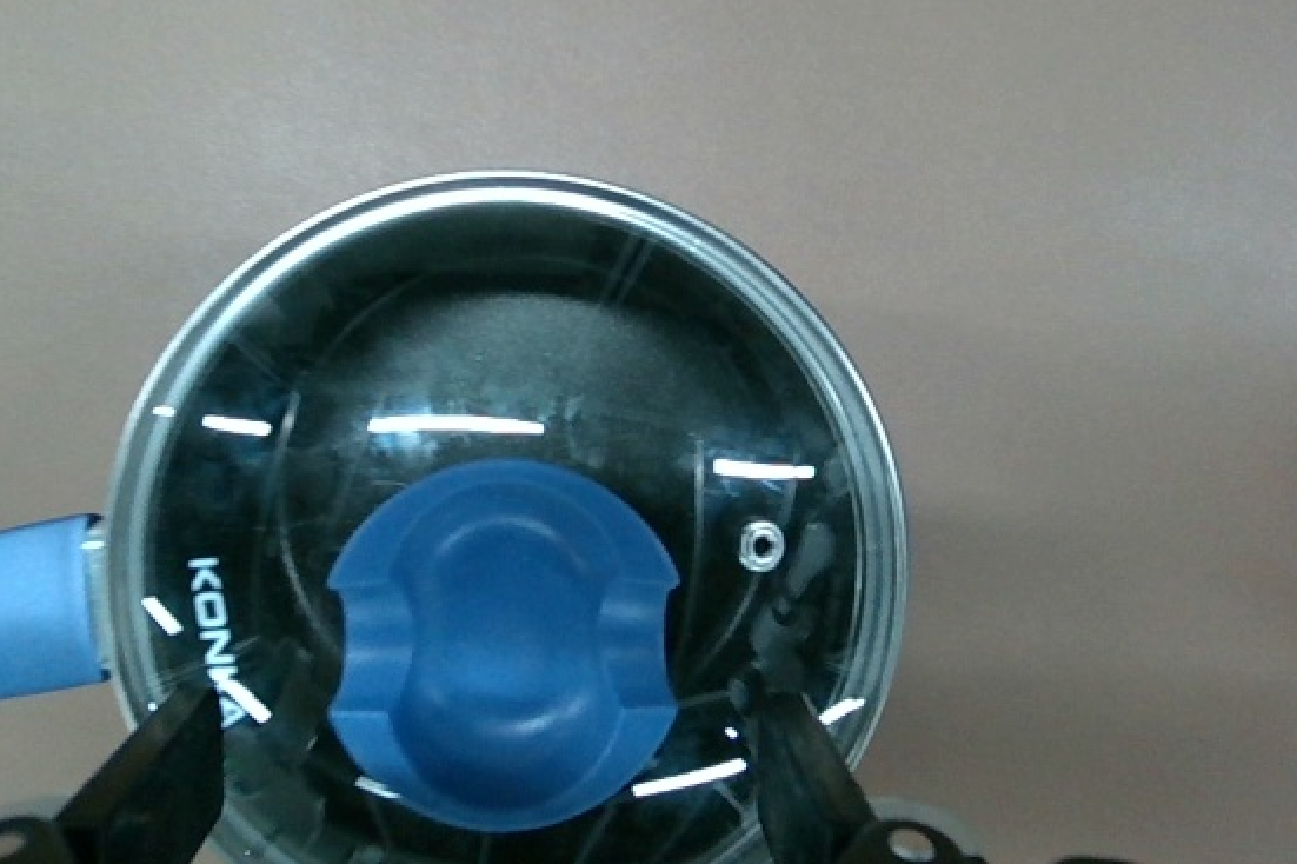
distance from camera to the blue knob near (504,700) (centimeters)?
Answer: 15.3 centimeters
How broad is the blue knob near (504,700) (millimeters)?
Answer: 53 millimeters
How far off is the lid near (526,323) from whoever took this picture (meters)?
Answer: 0.215 meters
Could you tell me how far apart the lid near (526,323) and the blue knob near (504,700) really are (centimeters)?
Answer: 9.0 centimeters
